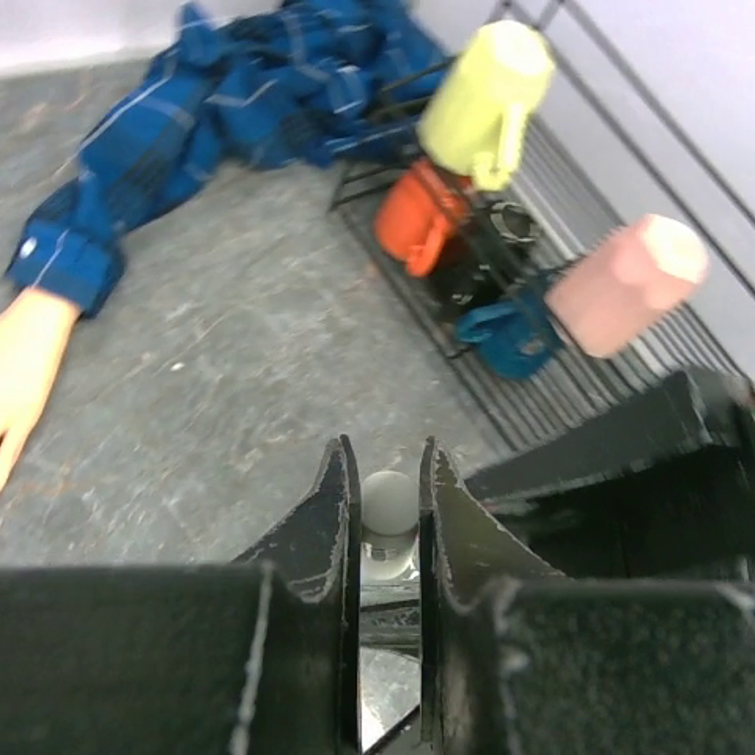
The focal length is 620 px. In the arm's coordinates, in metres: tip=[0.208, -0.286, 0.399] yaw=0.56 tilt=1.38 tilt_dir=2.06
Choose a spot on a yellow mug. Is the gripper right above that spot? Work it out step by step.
Yellow mug: pixel (474, 125)
Spot straight below the gripper: (215, 626)
Offset right in the picture ≈ 0.138 m
Offset up in the picture ≈ 0.384 m
Picture right, in the arm's axes = (cos(yaw), sin(yaw)) = (cos(0.56), sin(0.56)) = (0.847, 0.531)
Picture up, in the arm's axes = (-sin(yaw), cos(yaw)) = (-0.531, 0.847)
Move = offset right × picture right + offset up × picture up = 0.138 × (0.847, 0.531) + 0.384 × (-0.531, 0.847) = (-0.087, 0.399) m
New position = tip + move = (0.208, -0.286) + (-0.087, 0.399) = (0.121, 0.113) m
Length of the move = √((-0.087)² + 0.399²) = 0.408 m
Lined up (within 0.02 m)? 0.408 ≥ 0.02, so no
